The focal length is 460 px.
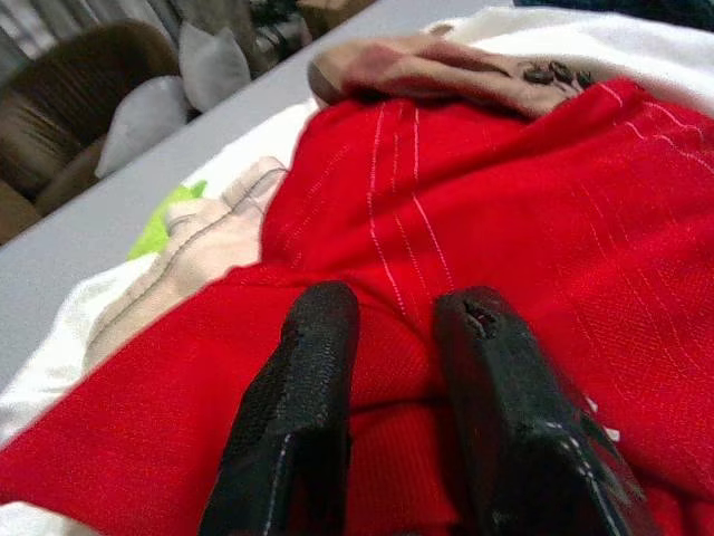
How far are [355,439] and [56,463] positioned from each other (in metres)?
0.061

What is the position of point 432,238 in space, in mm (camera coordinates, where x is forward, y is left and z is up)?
(114, -19, 9)

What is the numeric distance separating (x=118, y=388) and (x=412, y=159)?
0.099 m

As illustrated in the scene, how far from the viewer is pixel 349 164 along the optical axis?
5.76 inches

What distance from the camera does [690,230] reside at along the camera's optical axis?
3.85 inches

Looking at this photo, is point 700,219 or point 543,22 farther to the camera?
point 543,22

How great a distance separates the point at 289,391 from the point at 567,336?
0.200 ft

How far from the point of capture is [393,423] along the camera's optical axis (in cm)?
9.3

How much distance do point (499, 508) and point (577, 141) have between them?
102 mm

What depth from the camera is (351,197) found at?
139 millimetres

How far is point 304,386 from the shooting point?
0.215ft

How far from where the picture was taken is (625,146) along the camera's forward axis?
11.7cm

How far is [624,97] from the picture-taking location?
0.123 m

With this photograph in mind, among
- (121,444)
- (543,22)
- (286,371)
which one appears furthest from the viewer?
(543,22)

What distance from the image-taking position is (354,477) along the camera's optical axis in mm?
87

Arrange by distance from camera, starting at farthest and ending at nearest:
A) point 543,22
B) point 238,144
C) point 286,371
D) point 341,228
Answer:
point 238,144, point 543,22, point 341,228, point 286,371

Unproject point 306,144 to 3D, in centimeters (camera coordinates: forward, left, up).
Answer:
(17.0, 2.0, 4.9)

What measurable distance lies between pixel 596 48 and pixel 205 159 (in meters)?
0.363

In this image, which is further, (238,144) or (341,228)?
(238,144)

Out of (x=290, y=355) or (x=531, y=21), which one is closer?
(x=290, y=355)

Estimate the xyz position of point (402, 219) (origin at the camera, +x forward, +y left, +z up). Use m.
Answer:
(0.121, -0.012, 0.014)

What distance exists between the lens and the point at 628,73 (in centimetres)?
13.8

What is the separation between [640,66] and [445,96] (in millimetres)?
64
